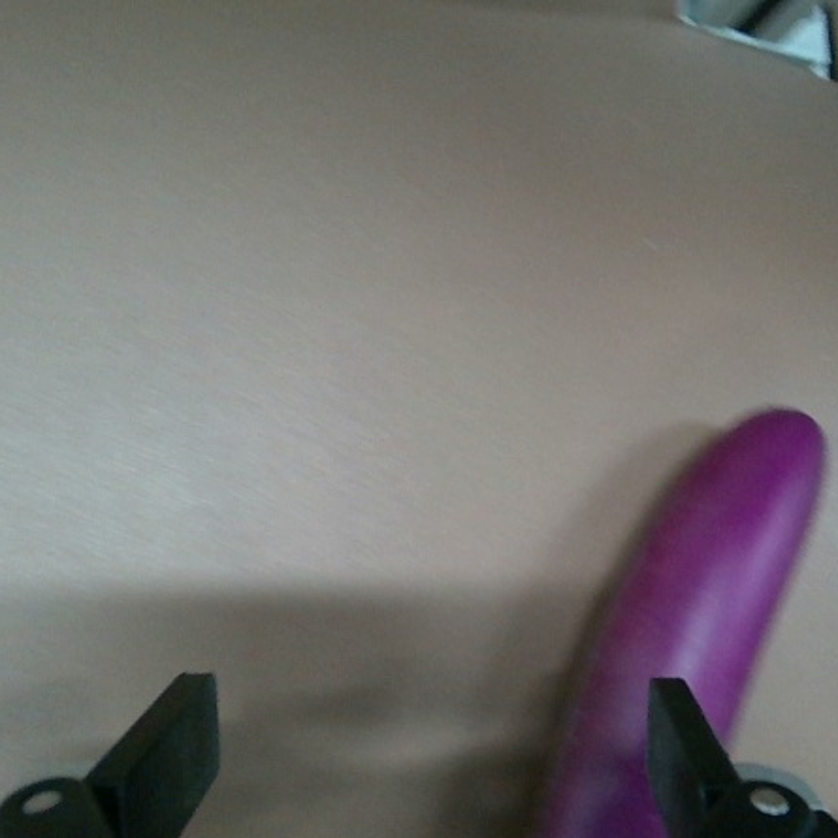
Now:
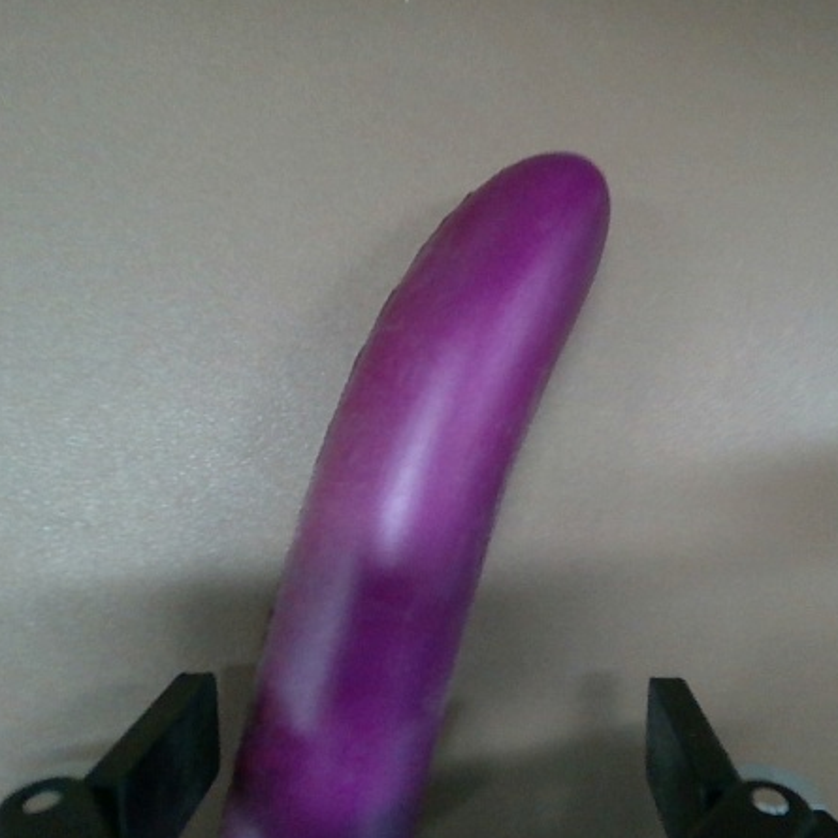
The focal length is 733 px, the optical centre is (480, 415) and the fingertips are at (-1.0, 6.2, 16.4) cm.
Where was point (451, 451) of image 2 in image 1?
[722, 635]
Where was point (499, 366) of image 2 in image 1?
[755, 578]
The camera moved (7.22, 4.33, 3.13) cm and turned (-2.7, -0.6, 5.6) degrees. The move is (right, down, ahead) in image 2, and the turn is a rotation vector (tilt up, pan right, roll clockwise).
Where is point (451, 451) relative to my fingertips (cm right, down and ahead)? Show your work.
Match in image 1: (722, 635)
Lens distortion: small
With the camera's turn undone = (722, 635) rotated by (2.7, 0.6, -5.6) degrees = (746, 574)
Parallax in x = 746 - 451 = 295 px
Pixels from centre = 746 - 480 = 266 px
Depth = (focal length · move right - pixels from centre · move ahead) / parallax = (733 · 7.22 - 266 · 3.13) / 295 = (5292.26 - 832.58) / 295 = 4459.68 / 295 = 15.1 cm
Right of the camera = (x - centre x) · depth / focal length = (451 - 480) · 15.1 / 733 = -0.6 cm
Down from the camera = (y - centre y) · depth / focal length = (451 - 415) · 15.1 / 733 = 0.7 cm
From the fingertips = (right, down, depth) - fingertips = (-0.6, 0.7, 15.1) - (-1.0, 6.2, 16.4) = (0.4, -5.5, -1.3) cm
Between the fingers? no
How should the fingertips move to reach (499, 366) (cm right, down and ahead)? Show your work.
Match in image 1: (755, 578)
Lens distortion: small
With the camera's turn undone = (755, 578) rotated by (2.7, 0.6, -5.6) degrees = (774, 515)
Parallax in x = 774 - 499 = 275 px
Pixels from centre = 774 - 480 = 294 px
Depth = (focal length · move right - pixels from centre · move ahead) / parallax = (733 · 7.22 - 294 · 3.13) / 275 = (5292.26 - 920.22) / 275 = 4372.04 / 275 = 15.9 cm
Right of the camera = (x - centre x) · depth / focal length = (499 - 480) · 15.9 / 733 = 0.4 cm
Down from the camera = (y - centre y) · depth / focal length = (366 - 415) · 15.9 / 733 = -1.1 cm
From the fingertips = (right, down, depth) - fingertips = (0.4, -1.1, 15.9) - (-1.0, 6.2, 16.4) = (1.4, -7.3, -0.5) cm
Between the fingers? no
